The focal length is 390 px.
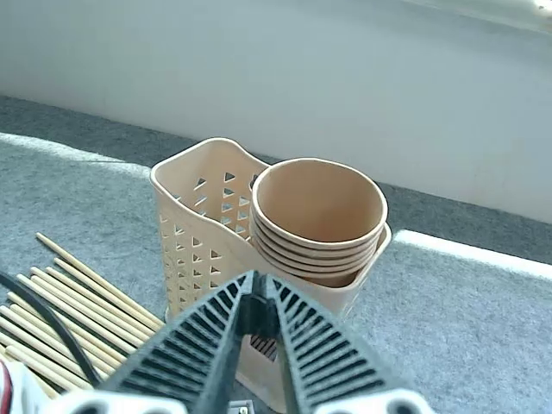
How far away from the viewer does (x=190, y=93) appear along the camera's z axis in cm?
53.8

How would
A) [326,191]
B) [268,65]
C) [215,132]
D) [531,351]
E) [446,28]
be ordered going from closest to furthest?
[326,191] → [531,351] → [446,28] → [268,65] → [215,132]

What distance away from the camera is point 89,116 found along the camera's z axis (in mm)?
572

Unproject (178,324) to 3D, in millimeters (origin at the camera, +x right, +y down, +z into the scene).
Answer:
(-28, 31, 102)

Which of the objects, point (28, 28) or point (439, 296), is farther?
point (28, 28)

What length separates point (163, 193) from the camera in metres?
0.236

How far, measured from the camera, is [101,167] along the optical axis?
487 mm

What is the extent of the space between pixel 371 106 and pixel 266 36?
0.157 meters

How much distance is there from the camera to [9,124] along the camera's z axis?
0.524 m

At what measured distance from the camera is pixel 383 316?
380mm

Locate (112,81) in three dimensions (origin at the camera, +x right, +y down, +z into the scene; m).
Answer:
(-0.243, -0.177, 0.548)

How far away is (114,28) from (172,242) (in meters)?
0.375

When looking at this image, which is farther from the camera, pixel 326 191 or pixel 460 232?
pixel 460 232

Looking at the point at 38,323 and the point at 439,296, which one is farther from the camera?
the point at 439,296

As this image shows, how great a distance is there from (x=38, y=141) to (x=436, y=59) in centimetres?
50.5

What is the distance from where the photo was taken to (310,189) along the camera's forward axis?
24.5 centimetres

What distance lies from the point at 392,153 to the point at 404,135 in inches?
1.14

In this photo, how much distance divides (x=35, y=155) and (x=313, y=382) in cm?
52.0

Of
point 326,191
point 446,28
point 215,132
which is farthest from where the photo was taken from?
point 215,132

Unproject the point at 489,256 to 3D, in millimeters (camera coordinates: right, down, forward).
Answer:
(249, 60, 477)

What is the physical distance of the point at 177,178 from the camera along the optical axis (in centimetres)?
26.6

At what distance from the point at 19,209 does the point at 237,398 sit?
0.305 meters

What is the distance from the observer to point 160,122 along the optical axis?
575 millimetres
